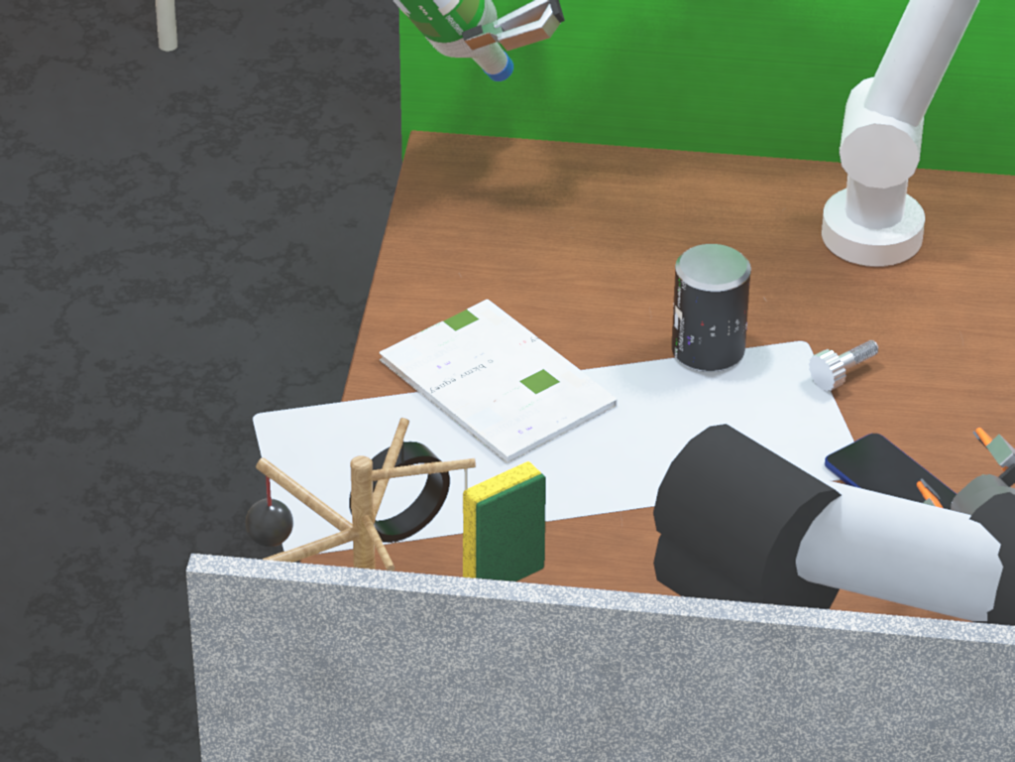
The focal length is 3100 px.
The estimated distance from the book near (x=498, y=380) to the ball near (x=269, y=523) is 0.41 m.
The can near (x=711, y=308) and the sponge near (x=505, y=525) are 0.48 m apart.
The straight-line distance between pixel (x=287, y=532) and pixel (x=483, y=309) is 0.49 m.
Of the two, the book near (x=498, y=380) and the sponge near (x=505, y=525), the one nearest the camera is the sponge.
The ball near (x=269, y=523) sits 2.72 m from the camera.
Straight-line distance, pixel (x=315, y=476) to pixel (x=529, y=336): 0.29 m.
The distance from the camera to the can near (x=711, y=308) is 3.03 m.
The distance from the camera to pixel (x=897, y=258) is 3.22 m.
